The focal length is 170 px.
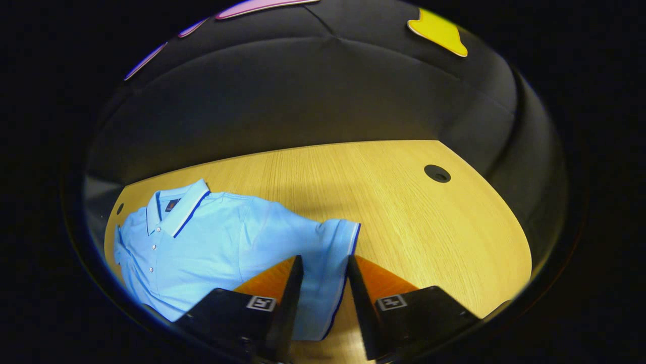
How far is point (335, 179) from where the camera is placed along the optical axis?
0.233m

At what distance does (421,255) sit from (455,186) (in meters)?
0.157

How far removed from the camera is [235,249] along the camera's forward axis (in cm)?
15.5

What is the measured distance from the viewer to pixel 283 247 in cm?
16.0

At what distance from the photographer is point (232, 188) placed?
0.229 metres

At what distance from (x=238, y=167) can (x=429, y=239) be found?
1.049 ft

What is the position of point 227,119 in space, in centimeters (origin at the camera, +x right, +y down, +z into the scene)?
(-15.6, -12.4, 21.0)

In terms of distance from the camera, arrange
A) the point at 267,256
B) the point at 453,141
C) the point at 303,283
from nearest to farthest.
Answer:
the point at 303,283 → the point at 267,256 → the point at 453,141

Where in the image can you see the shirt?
[211, 243]

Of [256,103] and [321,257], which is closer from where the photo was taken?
[321,257]

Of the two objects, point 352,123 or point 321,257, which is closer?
point 321,257

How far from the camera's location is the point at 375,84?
20.2 centimetres

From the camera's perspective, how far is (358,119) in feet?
0.863

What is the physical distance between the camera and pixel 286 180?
0.780 ft

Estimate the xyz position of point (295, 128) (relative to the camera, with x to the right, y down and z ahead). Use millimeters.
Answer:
(-47, -114, 262)

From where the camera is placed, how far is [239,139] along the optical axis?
0.258m

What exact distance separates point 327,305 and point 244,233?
0.130m

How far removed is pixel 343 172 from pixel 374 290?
191mm
